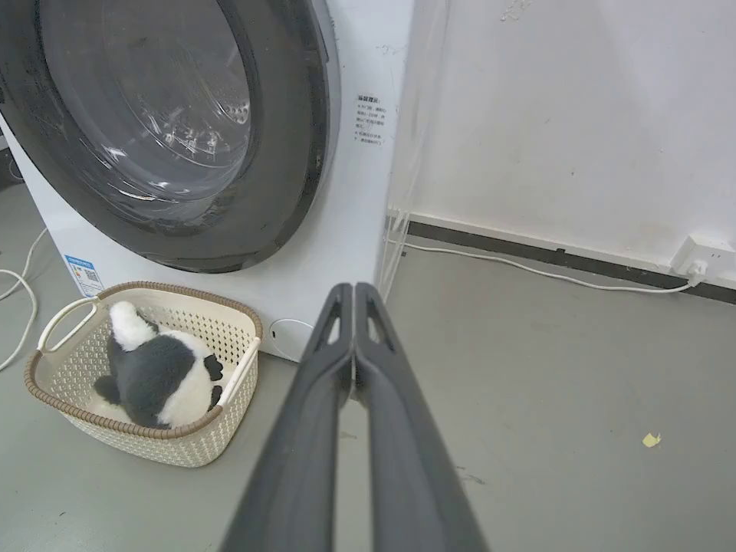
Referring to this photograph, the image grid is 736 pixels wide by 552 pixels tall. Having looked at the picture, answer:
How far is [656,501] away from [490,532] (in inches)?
11.03

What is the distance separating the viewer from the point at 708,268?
35.19 inches

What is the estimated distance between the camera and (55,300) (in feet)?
2.53

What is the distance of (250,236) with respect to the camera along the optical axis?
1.488 feet

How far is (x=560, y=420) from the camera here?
68.0cm

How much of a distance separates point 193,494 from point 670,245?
44.03 inches

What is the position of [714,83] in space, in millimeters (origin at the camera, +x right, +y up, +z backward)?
(653, 364, -713)

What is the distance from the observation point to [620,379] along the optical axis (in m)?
0.76

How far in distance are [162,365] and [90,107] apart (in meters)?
0.37

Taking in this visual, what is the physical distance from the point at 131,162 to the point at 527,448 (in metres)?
0.76

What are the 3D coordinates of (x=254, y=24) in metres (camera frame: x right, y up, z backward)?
(-0.101, 0.223, -0.323)

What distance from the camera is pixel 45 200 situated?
1.937 ft

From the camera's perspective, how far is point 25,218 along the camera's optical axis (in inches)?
39.44

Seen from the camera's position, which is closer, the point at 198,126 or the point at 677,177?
the point at 198,126

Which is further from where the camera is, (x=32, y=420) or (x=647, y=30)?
(x=647, y=30)

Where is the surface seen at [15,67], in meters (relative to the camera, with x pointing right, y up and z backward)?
(-0.447, 0.265, -0.431)

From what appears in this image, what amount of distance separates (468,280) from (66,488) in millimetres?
868

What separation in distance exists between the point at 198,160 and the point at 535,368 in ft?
2.32

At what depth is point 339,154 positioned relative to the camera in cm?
41.0

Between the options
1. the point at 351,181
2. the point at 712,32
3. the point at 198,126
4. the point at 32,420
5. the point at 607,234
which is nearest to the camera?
the point at 351,181

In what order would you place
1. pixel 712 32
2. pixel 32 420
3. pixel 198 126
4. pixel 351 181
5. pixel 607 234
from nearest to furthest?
pixel 351 181, pixel 198 126, pixel 32 420, pixel 712 32, pixel 607 234

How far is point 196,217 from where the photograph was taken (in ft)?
1.55

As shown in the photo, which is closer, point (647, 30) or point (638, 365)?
point (647, 30)
